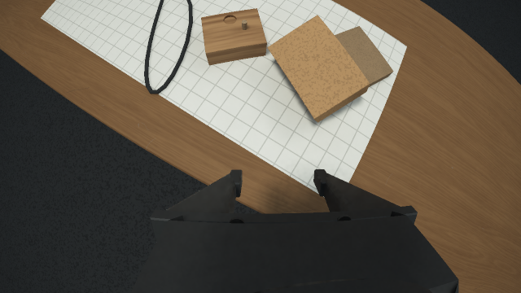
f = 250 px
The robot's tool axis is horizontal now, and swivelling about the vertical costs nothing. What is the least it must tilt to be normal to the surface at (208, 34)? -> 90 deg
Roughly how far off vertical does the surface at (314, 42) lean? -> 66 deg
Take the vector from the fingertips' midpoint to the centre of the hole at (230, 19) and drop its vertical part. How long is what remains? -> 23 centimetres
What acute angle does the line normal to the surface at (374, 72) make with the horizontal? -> 90 deg
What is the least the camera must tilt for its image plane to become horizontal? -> 12 deg
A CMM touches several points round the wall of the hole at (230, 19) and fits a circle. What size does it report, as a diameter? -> 2 centimetres
